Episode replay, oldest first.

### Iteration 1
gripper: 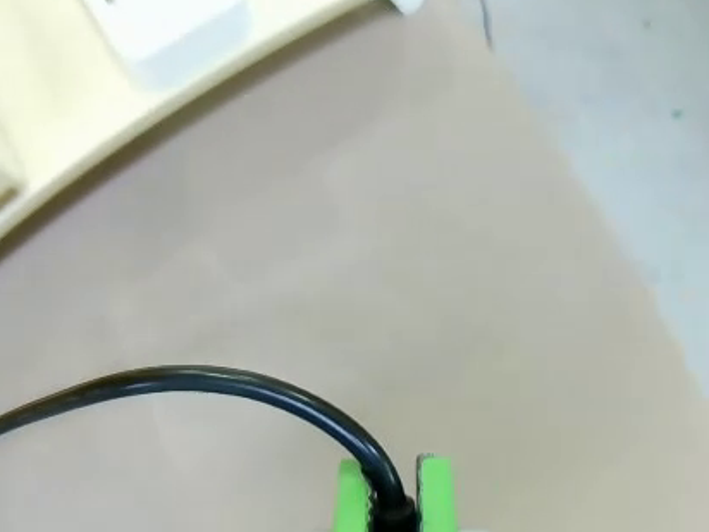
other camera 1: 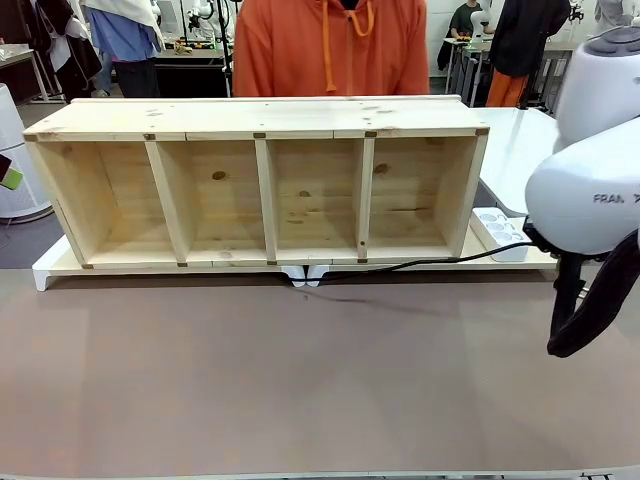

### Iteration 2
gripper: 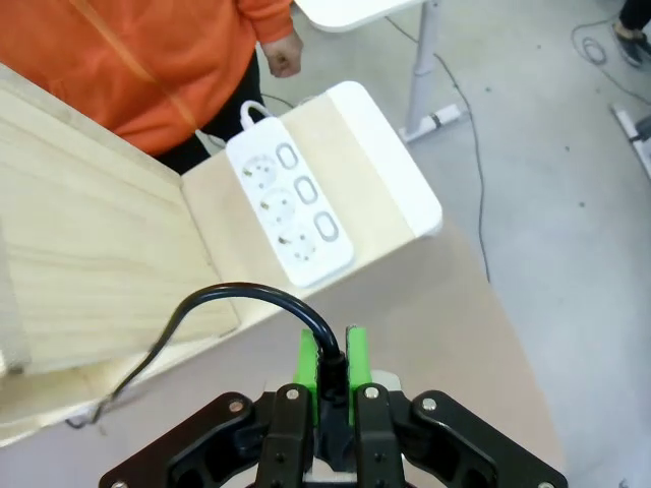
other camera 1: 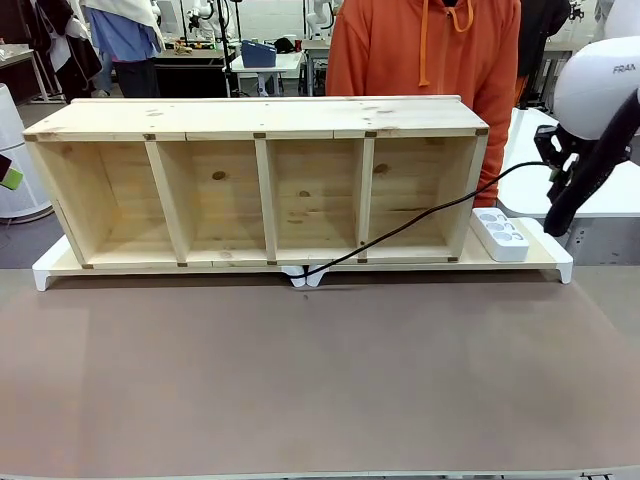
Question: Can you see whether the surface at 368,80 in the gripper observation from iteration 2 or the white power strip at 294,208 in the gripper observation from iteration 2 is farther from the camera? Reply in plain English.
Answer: I think the surface at 368,80 in the gripper observation from iteration 2.

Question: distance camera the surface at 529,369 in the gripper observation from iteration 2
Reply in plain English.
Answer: Somewhere near 15.2 inches.

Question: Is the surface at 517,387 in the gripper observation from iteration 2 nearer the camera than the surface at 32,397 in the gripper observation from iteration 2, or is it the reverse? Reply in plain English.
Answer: The surface at 32,397 in the gripper observation from iteration 2 is closer to the camera.

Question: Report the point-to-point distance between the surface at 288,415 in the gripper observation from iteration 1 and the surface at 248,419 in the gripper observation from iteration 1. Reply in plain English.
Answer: It's about 0.9 inches.

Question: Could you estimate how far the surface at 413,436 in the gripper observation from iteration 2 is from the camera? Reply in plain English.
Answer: Close to 3.6 inches.

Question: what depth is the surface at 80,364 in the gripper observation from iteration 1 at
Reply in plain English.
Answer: I'd say 13.1 inches.

